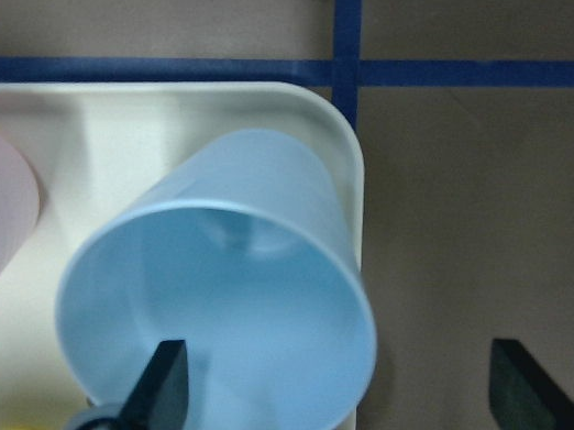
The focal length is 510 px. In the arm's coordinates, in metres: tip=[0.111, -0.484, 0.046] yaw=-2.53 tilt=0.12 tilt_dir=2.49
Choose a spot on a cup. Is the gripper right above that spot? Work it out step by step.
Cup: at (229, 260)
Going straight down, the gripper lands at: (343, 351)
Gap right in the picture ≈ -0.039 m
Gap up in the picture ≈ 0.015 m
Picture right, in the arm's axes = (cos(yaw), sin(yaw)) = (cos(-2.53), sin(-2.53)) = (-0.819, -0.574)
Picture up, in the arm's axes = (-sin(yaw), cos(yaw)) = (0.574, -0.819)
Move = gap right · picture right + gap up · picture up = -0.039 · (-0.819, -0.574) + 0.015 · (0.574, -0.819) = (0.041, 0.010) m
Target = tip + move = (0.111, -0.484) + (0.041, 0.010) = (0.152, -0.474) m
Length of the move = √(0.041² + 0.010²) = 0.042 m
Lined up (within 0.02 m)? 0.042 ≥ 0.02, so no
